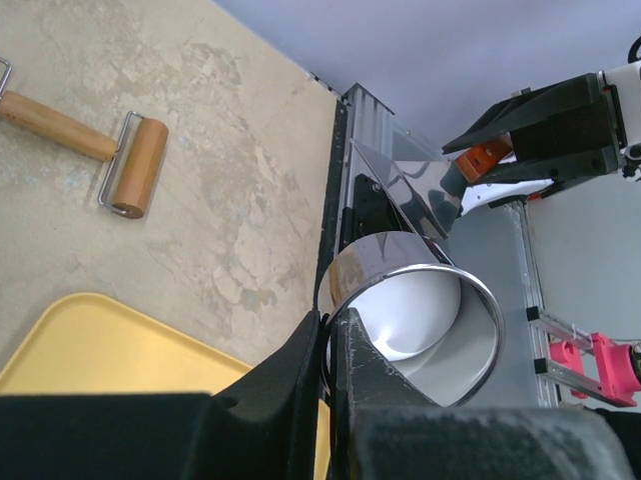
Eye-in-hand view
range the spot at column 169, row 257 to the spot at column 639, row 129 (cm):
42.3
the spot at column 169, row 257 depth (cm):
44.5
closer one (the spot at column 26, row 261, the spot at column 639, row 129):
spot at column 639, row 129
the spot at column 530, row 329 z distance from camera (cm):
86.3
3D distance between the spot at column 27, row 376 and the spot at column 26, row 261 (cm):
9.2
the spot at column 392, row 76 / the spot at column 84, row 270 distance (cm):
58.4
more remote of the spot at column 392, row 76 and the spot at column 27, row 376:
spot at column 392, row 76
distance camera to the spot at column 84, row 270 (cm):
39.3
